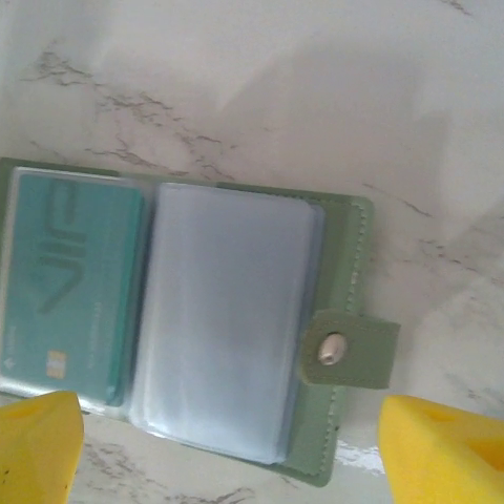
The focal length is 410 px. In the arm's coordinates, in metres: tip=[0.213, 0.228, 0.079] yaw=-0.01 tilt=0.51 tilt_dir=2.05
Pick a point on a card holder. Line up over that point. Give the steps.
Card holder: at (298, 448)
Going straight down, the gripper lands at: (270, 358)
Gap right in the picture ≈ 0.009 m
Gap up in the picture ≈ -0.033 m
Picture right, in the arm's axes = (cos(yaw), sin(yaw)) = (cos(-0.01), sin(-0.01)) = (1.000, -0.010)
Picture up, in the arm's axes = (-sin(yaw), cos(yaw)) = (0.010, 1.000)
Move = gap right × picture right + gap up × picture up = 0.009 × (1.000, -0.010) + (-0.033) × (0.010, 1.000) = (0.009, -0.033) m
Goal = tip + move = (0.213, 0.228) + (0.009, -0.033) = (0.222, 0.195) m
Length of the move = √(0.009² + (-0.033)²) = 0.034 m
Lined up to begin with (within 0.02 m)? 0.034 ≥ 0.02, so no
